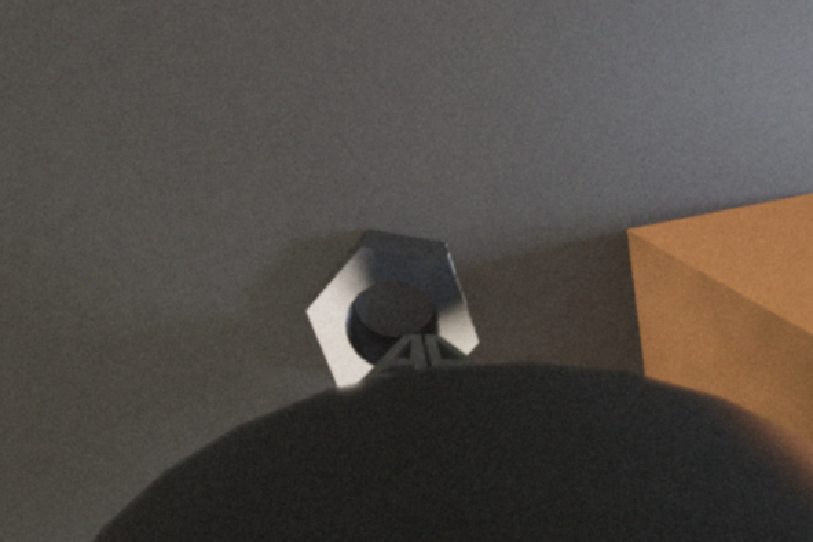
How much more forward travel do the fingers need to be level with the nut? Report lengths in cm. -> About 1.0 cm.
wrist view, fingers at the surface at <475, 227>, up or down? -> Up.
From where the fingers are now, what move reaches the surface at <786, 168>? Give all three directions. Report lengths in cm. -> Right: 9.8 cm, up: 3.9 cm, forward: 2.6 cm.
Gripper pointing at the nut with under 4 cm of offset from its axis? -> Yes.
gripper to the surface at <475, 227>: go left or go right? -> Right.
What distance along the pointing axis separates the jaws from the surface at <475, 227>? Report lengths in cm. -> About 2.9 cm.
